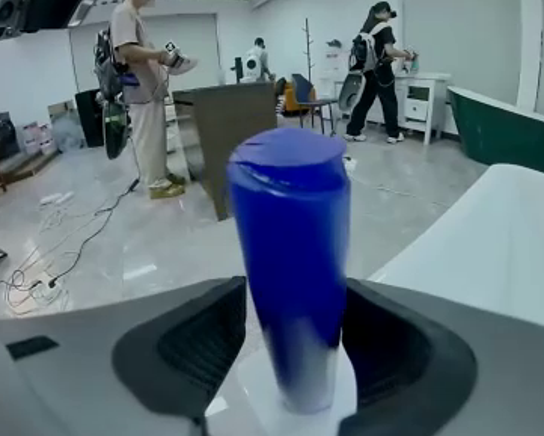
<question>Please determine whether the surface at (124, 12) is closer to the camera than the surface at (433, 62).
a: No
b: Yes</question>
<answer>b</answer>
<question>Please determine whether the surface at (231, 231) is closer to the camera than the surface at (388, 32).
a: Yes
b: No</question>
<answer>a</answer>
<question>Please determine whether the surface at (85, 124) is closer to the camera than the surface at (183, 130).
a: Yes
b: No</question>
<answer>b</answer>
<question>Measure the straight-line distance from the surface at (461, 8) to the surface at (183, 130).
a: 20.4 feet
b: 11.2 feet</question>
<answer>b</answer>
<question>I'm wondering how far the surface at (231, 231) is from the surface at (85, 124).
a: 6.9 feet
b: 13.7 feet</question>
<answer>b</answer>
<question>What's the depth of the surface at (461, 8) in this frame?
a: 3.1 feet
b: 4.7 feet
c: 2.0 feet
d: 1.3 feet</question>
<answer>b</answer>
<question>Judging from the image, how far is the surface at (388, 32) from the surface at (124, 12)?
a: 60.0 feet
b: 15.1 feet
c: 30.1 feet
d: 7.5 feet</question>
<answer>d</answer>
